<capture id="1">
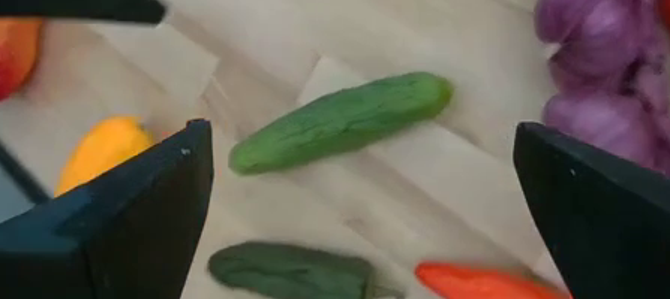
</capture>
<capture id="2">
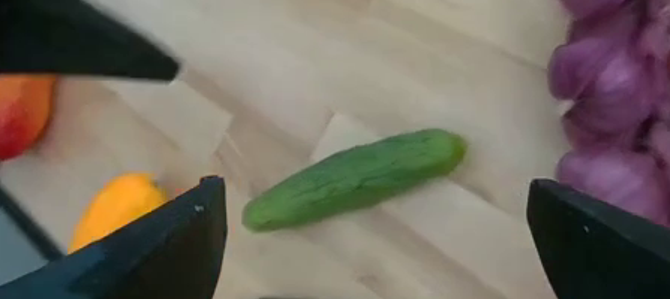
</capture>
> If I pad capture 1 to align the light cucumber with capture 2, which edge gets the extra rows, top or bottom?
top
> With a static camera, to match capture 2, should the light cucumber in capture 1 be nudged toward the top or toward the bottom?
toward the bottom
